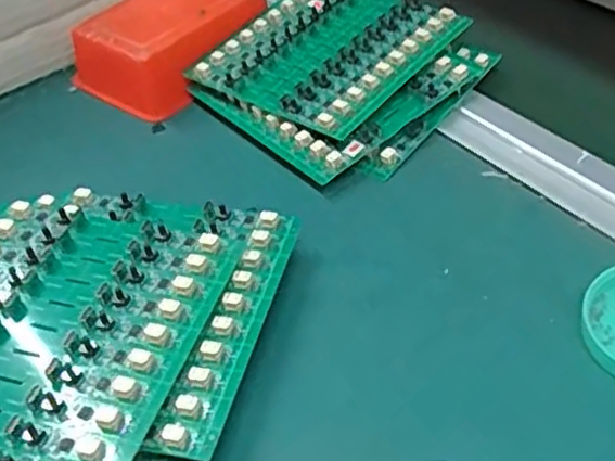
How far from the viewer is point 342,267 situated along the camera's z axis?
0.390 m

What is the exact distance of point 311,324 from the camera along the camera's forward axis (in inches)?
14.22

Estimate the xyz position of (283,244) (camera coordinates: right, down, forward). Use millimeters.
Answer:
(-12, 7, 375)

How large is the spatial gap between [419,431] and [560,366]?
0.072 metres

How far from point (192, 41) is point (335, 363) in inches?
10.34

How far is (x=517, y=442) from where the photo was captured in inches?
11.93

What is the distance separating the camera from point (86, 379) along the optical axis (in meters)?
0.313

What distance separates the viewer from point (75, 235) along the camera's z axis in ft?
1.240

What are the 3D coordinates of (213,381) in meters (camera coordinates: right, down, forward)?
(-0.039, 0.063, 0.318)

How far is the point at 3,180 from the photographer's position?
479mm

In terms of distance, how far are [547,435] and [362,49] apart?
27.4 cm

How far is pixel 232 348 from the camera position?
328 mm

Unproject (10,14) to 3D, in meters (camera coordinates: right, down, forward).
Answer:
(-0.199, -0.145, 0.520)

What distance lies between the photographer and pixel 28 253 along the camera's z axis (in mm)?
370

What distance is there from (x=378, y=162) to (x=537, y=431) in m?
0.188

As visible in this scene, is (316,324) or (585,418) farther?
(316,324)

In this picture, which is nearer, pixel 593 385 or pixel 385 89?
pixel 593 385

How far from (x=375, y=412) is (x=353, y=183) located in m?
0.155

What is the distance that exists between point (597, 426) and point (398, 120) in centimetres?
21.5

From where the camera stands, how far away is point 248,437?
12.66 inches

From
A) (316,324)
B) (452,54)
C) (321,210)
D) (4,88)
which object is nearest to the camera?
(316,324)

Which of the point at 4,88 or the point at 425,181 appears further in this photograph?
the point at 4,88

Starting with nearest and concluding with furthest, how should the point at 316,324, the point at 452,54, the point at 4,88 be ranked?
1. the point at 316,324
2. the point at 452,54
3. the point at 4,88
